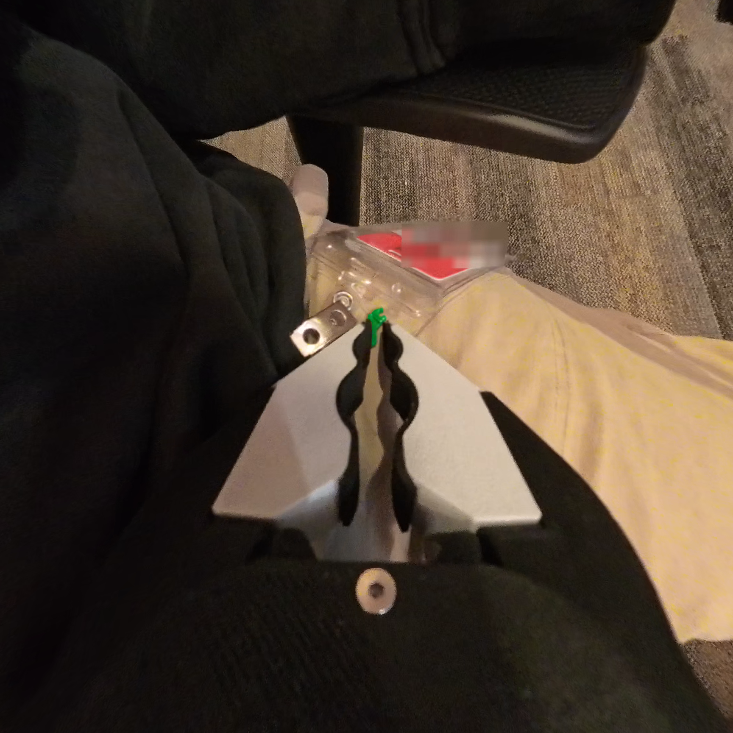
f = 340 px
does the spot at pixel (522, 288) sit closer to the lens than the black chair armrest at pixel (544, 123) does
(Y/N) N.
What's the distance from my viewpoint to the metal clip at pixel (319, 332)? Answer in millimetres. The metal clip at pixel (319, 332) lies at roughly 133 mm from the camera.
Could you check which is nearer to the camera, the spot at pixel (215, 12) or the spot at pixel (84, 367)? Of the spot at pixel (84, 367) and the spot at pixel (215, 12), the one nearer the lens is the spot at pixel (84, 367).
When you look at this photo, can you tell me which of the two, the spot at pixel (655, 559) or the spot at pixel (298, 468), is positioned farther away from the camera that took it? For the spot at pixel (655, 559) versus the spot at pixel (298, 468), the deeper object is the spot at pixel (655, 559).
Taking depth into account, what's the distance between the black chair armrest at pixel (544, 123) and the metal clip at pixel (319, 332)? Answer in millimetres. The black chair armrest at pixel (544, 123) and the metal clip at pixel (319, 332) sit about 124 mm from each other.
